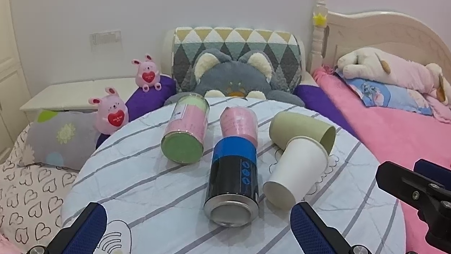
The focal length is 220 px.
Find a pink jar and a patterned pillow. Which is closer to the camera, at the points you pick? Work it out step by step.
Pink jar: pixel (238, 121), depth ≈ 35.2 cm
Patterned pillow: pixel (281, 47), depth ≈ 100.5 cm
Compare the depths: 35.2 < 100.5
Closer: pink jar
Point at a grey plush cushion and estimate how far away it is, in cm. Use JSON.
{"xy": [60, 139], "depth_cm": 96.1}
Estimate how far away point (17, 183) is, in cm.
87.0
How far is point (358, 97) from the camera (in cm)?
87.0
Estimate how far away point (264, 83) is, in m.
0.952
